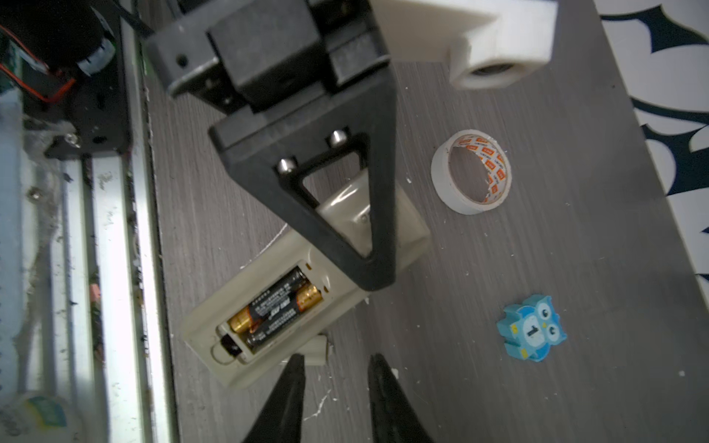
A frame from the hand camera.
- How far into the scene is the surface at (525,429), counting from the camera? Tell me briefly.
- 26.9 cm, roughly.
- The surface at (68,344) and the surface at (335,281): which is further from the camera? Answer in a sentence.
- The surface at (68,344) sits farther back.
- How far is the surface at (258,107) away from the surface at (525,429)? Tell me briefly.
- Around 38.5 cm, point to point.
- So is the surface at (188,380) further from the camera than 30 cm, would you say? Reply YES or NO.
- NO
